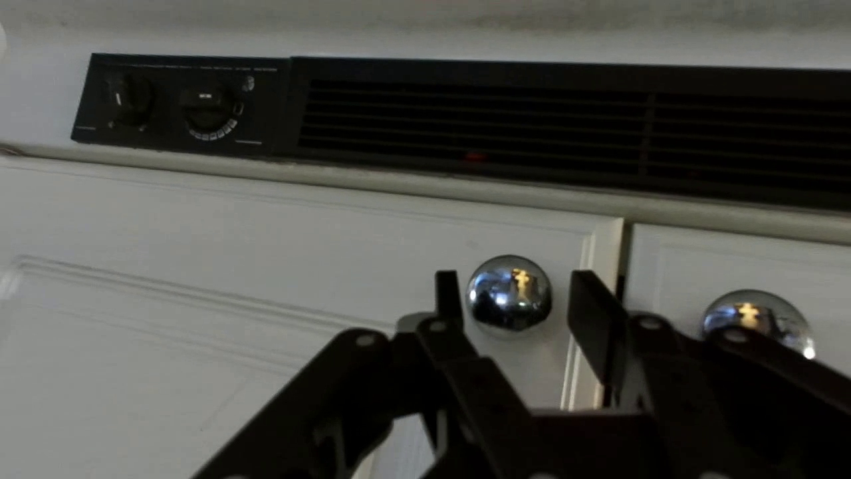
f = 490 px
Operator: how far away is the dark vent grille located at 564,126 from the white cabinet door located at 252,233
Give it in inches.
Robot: 6.0 in
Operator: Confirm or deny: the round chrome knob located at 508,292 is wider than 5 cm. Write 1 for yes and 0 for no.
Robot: 0
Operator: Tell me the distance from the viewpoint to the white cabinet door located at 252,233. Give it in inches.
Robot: 9.3 in
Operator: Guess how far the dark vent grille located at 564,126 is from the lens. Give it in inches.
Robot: 7.8 in
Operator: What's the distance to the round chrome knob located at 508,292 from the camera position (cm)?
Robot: 18.1 cm
